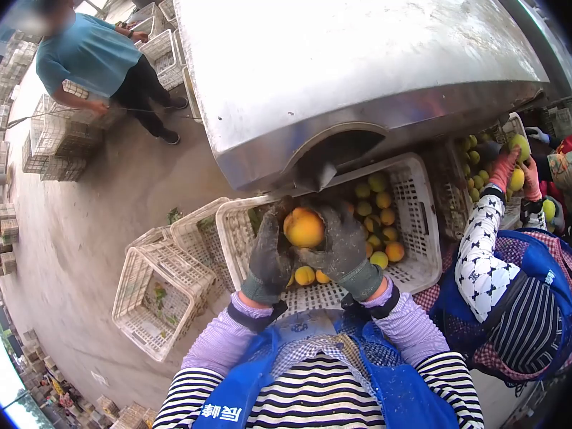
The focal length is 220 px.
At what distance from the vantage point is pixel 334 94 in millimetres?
180

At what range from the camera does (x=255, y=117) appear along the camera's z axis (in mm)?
188

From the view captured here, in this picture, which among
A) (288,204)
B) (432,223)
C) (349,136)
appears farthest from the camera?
(432,223)

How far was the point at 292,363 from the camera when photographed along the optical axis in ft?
0.737

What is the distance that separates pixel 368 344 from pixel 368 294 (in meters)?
0.083

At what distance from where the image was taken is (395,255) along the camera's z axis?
0.637 metres

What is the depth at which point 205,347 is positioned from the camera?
304 millimetres

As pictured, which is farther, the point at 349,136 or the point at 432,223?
the point at 432,223

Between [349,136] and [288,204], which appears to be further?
[349,136]

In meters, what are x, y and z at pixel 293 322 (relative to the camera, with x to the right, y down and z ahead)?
(0.016, 0.222, 0.413)

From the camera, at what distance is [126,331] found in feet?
2.626

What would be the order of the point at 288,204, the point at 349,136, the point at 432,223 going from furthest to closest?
1. the point at 432,223
2. the point at 349,136
3. the point at 288,204

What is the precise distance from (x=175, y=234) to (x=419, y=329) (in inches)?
42.22

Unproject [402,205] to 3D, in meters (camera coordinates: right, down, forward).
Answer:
(0.370, -0.026, 0.623)

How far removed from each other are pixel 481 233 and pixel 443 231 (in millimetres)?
392

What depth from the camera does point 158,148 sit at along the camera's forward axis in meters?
1.456

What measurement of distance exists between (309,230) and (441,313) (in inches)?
16.18

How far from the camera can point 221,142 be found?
0.193 meters

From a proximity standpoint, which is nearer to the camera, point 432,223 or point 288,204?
point 288,204

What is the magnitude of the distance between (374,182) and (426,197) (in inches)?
9.39

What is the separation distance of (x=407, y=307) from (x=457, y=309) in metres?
0.189

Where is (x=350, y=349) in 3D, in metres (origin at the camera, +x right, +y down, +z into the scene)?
(0.091, 0.186, 0.251)

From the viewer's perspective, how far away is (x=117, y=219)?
162.0 cm
